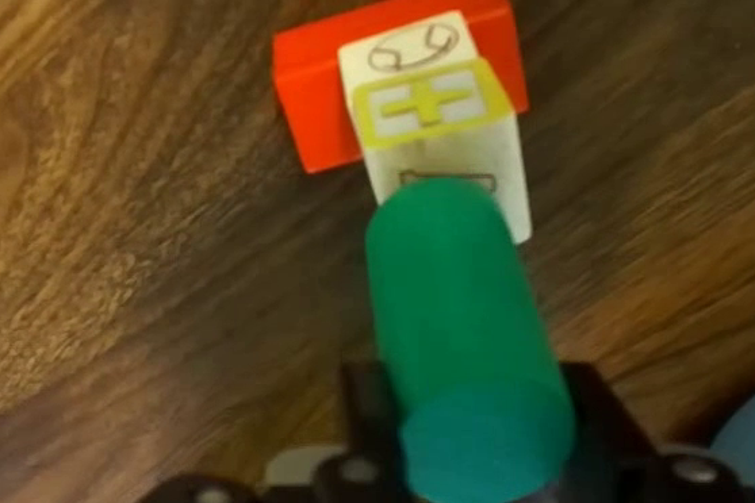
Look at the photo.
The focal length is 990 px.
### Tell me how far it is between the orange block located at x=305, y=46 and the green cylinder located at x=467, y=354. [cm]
approx 12.8 cm

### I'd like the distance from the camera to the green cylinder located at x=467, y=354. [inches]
6.0 in or so.

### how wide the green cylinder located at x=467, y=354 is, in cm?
That'd be about 2.7 cm.

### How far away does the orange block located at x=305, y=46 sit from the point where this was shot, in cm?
Depth: 25.4 cm.

